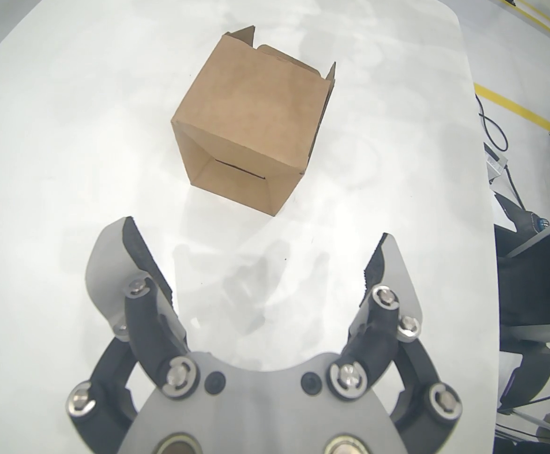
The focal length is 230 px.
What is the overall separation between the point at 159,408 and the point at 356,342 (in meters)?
0.058

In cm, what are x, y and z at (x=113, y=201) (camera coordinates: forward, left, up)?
(17.6, 13.2, 2.1)

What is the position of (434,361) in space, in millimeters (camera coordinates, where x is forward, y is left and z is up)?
(203, -147, -123)

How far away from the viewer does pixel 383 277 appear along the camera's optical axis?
0.096 m

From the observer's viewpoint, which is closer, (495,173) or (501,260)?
(501,260)

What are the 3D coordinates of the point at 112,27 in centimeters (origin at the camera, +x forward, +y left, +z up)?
(21.9, 17.8, 21.8)

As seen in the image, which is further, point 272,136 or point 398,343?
point 272,136

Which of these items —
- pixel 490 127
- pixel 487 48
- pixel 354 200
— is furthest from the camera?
pixel 487 48

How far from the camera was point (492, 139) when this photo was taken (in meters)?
1.246

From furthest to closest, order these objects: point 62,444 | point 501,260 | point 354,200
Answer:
point 501,260
point 354,200
point 62,444

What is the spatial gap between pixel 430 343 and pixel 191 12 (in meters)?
0.441

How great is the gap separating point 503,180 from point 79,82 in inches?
68.09

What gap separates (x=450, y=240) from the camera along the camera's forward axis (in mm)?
248

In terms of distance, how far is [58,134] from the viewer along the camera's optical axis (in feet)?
0.587

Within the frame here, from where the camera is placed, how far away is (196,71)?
8.97 inches

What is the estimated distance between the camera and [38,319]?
0.141 meters

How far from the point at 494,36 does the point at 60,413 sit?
9.467ft

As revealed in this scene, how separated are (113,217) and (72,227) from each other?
0.101 ft

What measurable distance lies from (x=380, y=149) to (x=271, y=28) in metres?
0.204

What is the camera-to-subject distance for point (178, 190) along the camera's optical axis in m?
0.191

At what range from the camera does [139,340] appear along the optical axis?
61 millimetres

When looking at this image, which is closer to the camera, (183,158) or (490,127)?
(183,158)

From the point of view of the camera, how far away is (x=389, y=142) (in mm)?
265
